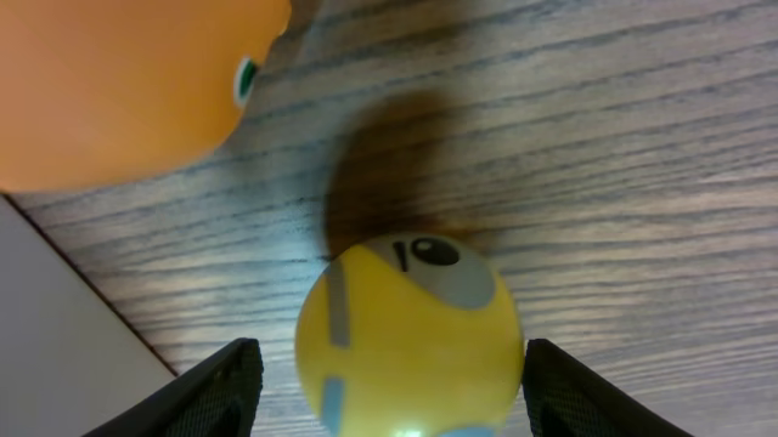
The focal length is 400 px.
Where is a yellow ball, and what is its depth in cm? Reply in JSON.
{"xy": [409, 344], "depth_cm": 8.4}
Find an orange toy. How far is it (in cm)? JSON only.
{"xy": [128, 72], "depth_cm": 4.6}
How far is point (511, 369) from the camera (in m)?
0.089
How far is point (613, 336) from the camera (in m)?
0.152
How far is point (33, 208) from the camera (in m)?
0.112
